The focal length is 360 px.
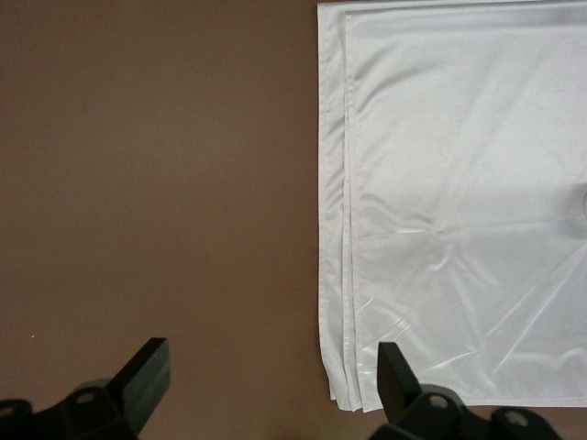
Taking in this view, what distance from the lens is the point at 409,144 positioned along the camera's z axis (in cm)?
58.2

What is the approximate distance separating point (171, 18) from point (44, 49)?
0.207 metres

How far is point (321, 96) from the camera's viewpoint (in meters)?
0.570

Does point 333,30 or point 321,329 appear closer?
point 333,30

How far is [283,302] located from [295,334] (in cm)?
6.4

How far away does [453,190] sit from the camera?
1.949 ft

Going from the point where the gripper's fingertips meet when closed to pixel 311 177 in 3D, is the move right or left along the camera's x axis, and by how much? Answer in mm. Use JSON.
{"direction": "right", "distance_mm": 35}

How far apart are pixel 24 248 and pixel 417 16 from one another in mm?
758

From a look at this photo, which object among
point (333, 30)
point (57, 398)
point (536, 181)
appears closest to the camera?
point (333, 30)

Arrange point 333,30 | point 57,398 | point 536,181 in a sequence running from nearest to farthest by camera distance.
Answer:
point 333,30, point 536,181, point 57,398

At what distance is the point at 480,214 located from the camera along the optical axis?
1.972 ft

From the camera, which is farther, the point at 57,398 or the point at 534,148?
the point at 57,398

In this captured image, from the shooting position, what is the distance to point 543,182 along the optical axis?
59.2 cm

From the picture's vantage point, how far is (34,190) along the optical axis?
59.5cm

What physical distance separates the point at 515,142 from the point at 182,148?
0.549 meters

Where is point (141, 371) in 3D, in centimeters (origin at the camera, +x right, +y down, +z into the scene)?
(-5.4, 5.2, 12.4)

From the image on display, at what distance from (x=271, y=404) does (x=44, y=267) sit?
475mm

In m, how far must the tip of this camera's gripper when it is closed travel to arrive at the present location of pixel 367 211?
0.462

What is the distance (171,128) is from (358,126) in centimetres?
30.5

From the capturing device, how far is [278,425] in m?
0.667

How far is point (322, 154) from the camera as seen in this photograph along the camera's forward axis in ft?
1.918

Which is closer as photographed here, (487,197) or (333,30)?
(333,30)

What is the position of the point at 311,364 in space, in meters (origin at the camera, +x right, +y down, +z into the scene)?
(0.027, 0.256, 0.647)

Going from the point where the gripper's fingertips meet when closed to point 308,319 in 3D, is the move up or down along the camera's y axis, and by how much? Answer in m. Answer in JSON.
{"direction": "down", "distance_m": 0.108}

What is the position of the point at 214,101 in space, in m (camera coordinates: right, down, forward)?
(-0.133, -0.198, 0.572)

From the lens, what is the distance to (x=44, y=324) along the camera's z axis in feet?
2.078

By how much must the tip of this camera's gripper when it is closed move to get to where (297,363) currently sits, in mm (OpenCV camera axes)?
(13, 192, 482)
